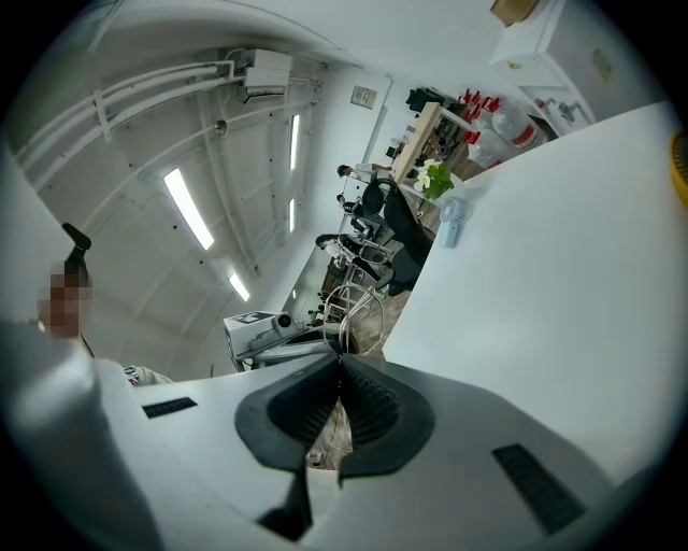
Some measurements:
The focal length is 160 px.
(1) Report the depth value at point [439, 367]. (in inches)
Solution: 11.5 in.
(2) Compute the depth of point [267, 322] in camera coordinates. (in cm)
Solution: 21.9 cm.
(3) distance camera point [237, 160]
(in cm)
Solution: 216.8 cm.
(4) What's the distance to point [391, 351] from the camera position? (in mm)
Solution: 521 mm.
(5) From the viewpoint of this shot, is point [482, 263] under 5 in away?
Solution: No.
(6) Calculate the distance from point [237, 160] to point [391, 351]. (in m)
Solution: 3.412 m.
